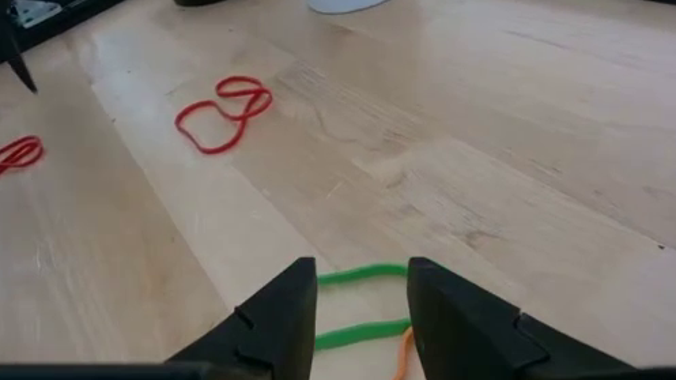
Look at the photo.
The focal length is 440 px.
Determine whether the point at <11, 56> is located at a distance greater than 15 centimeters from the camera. Yes
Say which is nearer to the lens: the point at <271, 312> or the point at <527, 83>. The point at <271, 312>
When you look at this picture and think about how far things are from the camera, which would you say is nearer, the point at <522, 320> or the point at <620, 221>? The point at <522, 320>
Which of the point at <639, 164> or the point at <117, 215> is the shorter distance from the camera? The point at <639, 164>
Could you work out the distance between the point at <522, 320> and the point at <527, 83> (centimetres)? Approx. 21 centimeters
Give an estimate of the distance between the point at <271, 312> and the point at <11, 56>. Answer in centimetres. Approx. 35 centimeters
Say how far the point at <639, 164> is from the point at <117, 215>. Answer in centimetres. Approx. 27 centimeters
